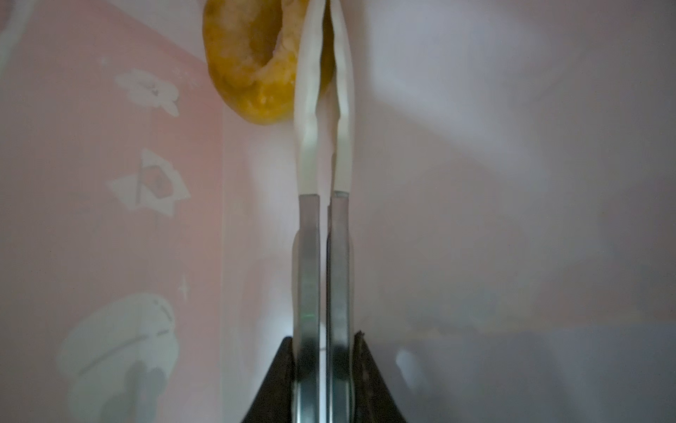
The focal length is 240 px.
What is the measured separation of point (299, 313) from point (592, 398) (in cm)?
10.5

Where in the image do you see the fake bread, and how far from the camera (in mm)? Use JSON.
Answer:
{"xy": [248, 62], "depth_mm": 123}

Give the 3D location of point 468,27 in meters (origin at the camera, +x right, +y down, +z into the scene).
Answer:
(0.059, -0.071, 0.096)

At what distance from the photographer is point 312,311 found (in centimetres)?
8.0

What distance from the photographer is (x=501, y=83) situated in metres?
0.09

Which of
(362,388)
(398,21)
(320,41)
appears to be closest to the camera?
(362,388)

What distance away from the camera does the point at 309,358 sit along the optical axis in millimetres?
77

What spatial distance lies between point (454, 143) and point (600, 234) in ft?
0.18

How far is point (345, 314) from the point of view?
81 millimetres

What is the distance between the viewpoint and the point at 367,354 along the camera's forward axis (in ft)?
0.25

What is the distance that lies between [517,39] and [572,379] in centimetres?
11.9

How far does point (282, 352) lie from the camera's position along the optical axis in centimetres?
7.7

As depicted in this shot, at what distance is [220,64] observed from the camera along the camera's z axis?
0.12 m

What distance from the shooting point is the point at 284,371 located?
6.8 cm

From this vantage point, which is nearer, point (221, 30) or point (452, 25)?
point (452, 25)

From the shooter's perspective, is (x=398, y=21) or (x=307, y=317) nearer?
(x=307, y=317)

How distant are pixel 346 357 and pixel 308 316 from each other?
17mm

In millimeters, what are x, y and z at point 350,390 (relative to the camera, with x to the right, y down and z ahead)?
(8, 44, 64)
